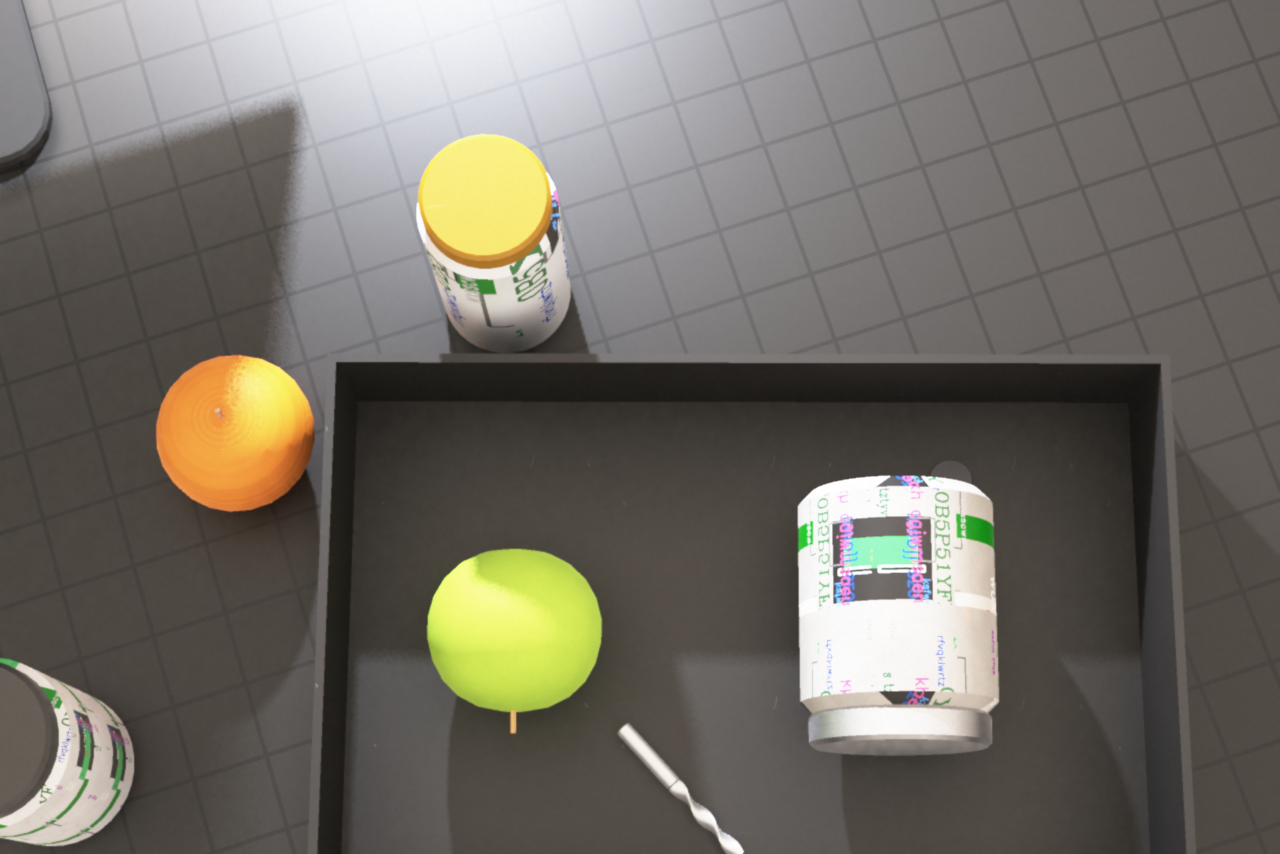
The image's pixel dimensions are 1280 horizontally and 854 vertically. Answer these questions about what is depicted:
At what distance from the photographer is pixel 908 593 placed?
95.8 cm

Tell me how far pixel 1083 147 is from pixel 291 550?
0.436m

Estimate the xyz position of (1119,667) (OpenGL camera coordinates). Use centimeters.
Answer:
(22.4, -11.3, -103.8)

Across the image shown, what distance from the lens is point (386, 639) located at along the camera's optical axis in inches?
41.15

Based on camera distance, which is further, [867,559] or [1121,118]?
[1121,118]

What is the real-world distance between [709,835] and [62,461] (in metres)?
0.358

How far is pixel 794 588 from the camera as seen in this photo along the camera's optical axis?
1049 mm

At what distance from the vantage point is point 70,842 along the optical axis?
3.335ft

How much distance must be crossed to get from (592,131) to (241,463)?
0.815ft

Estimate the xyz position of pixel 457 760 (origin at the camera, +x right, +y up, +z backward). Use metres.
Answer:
(-0.085, -0.155, -1.031)

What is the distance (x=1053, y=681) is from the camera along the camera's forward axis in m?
1.037

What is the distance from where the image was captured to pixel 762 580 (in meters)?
1.050

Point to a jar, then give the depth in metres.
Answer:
[495,242], 0.942 metres

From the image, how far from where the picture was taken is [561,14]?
1122mm

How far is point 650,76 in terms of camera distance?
111.4 centimetres

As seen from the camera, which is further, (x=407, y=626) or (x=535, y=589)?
(x=407, y=626)

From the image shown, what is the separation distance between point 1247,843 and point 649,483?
1.060 feet
